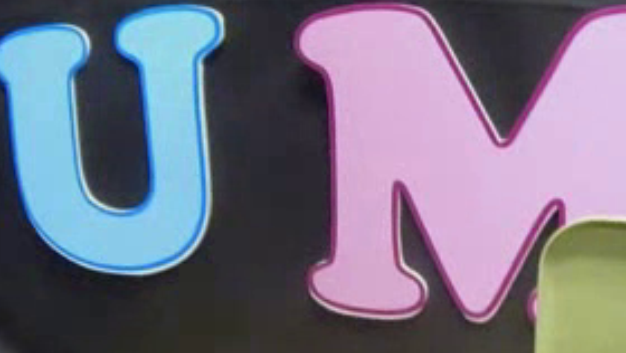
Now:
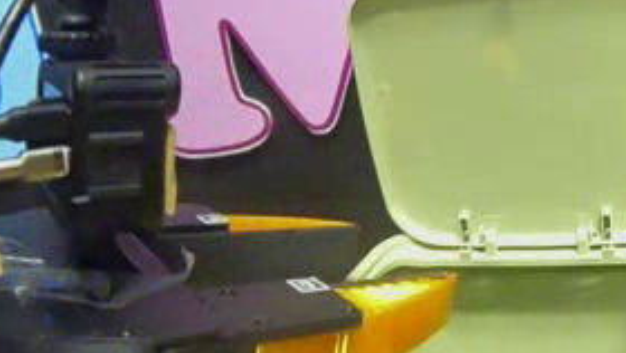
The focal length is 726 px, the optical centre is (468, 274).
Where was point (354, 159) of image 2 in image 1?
out of view
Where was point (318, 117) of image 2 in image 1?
[477, 305]
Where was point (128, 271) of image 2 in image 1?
moved
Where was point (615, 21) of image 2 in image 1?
out of view
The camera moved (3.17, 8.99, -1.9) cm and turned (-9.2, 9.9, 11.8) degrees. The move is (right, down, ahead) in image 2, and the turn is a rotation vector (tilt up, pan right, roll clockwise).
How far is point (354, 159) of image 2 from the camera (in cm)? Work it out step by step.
Match in image 1: out of view, so can't triangulate
Depth ≈ 63.2 cm
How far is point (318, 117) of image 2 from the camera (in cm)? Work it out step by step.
Match in image 1: (477, 305)
Lens distortion: too large to triangulate
Depth ≈ 60.6 cm
